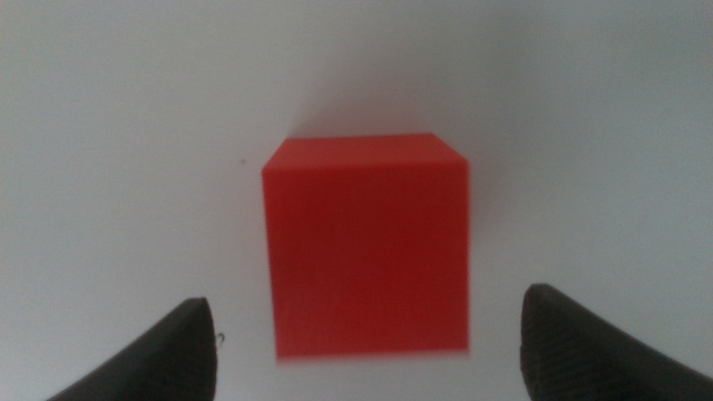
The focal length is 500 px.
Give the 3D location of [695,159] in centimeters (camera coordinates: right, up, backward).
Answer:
(11.3, 1.4, -16.8)

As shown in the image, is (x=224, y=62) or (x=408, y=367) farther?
(x=408, y=367)

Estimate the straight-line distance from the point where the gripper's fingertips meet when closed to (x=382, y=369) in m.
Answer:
0.07

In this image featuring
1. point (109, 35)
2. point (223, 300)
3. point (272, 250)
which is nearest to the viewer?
point (272, 250)

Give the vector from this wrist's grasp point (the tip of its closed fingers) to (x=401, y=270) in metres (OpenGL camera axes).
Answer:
(0.007, 0.014, -0.006)

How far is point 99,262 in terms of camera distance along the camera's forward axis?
169 mm

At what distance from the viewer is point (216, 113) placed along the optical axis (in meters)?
0.16

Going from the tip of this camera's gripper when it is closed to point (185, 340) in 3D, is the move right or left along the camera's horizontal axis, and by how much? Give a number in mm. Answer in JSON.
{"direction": "left", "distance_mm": 38}

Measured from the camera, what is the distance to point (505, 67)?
0.518 feet

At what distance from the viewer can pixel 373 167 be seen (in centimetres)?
12.1

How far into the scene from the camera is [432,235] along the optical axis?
0.411ft

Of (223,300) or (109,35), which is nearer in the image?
(109,35)

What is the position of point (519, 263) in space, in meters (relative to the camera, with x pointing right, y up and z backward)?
(0.056, -0.022, -0.173)

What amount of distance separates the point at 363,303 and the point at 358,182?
3.1cm

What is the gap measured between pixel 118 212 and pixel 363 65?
9.2cm

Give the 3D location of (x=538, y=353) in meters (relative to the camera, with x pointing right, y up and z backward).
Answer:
(0.040, -0.033, -0.110)

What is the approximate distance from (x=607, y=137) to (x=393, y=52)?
0.07 m

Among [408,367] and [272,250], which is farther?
[408,367]

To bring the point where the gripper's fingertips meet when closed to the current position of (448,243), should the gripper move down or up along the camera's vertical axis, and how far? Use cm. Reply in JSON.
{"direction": "up", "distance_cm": 2.0}

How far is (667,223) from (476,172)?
0.07 meters

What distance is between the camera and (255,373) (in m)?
0.18

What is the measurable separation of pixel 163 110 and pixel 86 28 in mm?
32

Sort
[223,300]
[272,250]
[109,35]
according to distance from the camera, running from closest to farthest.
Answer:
[272,250]
[109,35]
[223,300]

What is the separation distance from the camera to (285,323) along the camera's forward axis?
0.13 metres

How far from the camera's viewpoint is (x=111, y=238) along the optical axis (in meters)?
0.17

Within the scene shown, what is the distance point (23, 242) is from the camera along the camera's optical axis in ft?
0.55
